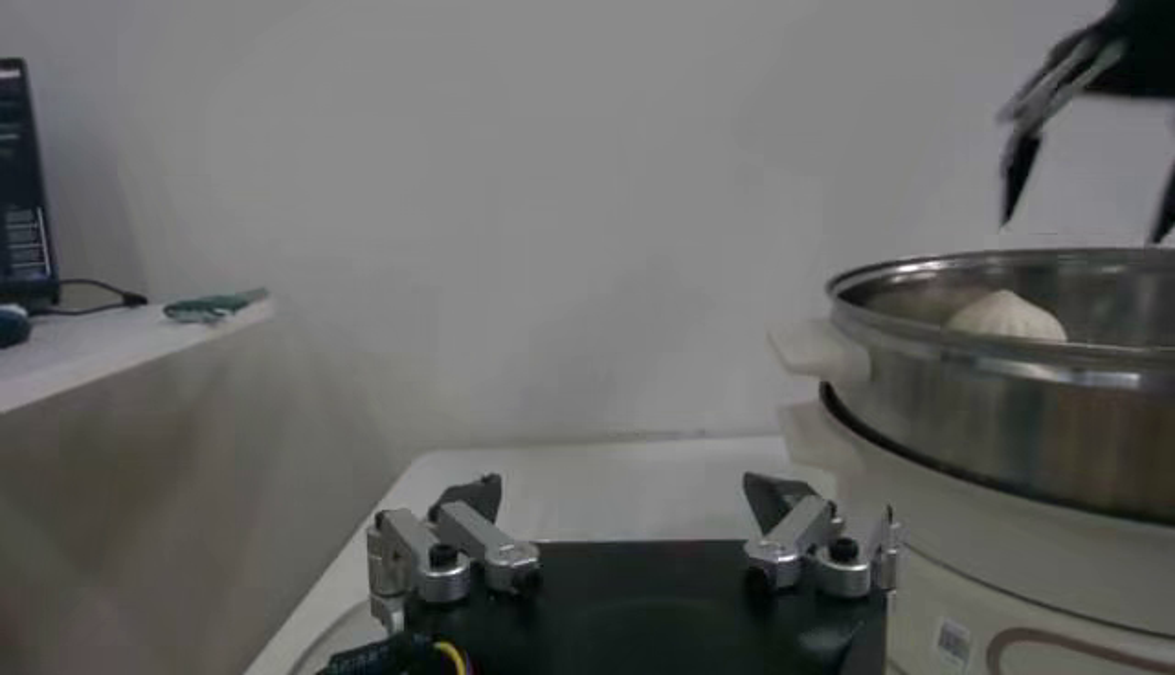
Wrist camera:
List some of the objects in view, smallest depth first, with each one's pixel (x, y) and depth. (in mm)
- white steamed bun: [1001, 312]; 420 mm
- black computer mouse: [15, 323]; 471 mm
- green cloth: [210, 309]; 521 mm

